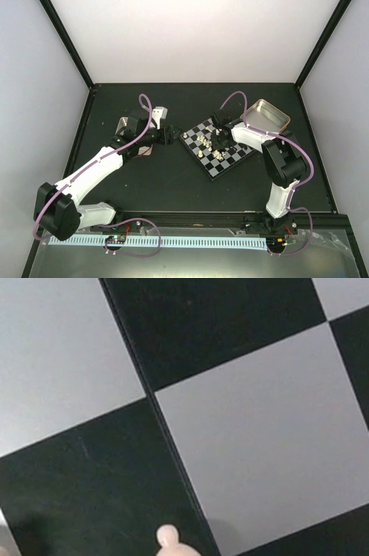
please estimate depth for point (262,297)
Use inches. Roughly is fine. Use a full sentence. The distance from the camera to point (262,297) is 4 in.
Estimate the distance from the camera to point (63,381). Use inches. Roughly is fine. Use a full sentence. From the viewpoint of this photo, point (63,381) is 4 in away.
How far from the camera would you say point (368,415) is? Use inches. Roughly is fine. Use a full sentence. In this image, the depth of point (368,415) is roughly 4 in.
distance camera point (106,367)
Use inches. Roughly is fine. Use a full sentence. The picture puts point (106,367) at a depth of 4 in.
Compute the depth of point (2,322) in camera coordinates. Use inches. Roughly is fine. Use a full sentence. In camera coordinates, point (2,322) has a depth of 4 in.
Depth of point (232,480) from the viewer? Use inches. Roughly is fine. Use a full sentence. Looking through the camera, point (232,480) is about 4 in away.
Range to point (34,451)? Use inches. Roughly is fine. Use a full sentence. The picture puts point (34,451) at a depth of 4 in.
